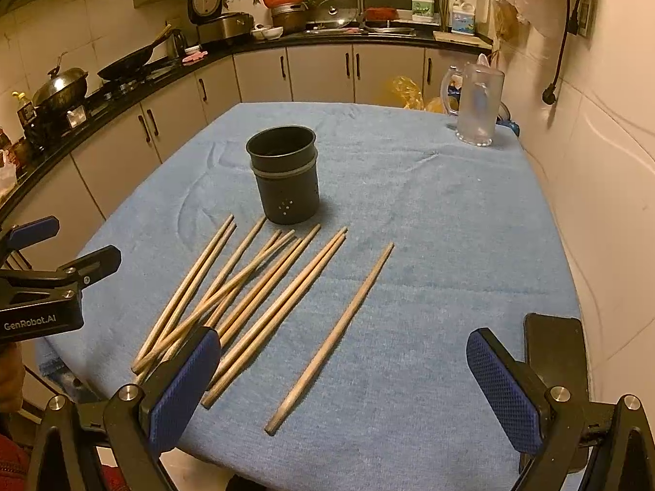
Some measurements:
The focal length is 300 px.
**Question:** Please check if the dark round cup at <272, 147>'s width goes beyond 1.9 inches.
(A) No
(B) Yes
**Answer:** B

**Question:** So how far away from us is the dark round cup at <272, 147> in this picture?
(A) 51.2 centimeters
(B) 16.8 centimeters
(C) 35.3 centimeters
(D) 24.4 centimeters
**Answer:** C

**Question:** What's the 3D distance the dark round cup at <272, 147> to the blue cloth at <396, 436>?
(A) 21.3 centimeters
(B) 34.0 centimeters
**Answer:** B

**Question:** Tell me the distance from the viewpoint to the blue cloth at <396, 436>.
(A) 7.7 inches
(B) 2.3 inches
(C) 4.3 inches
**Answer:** A

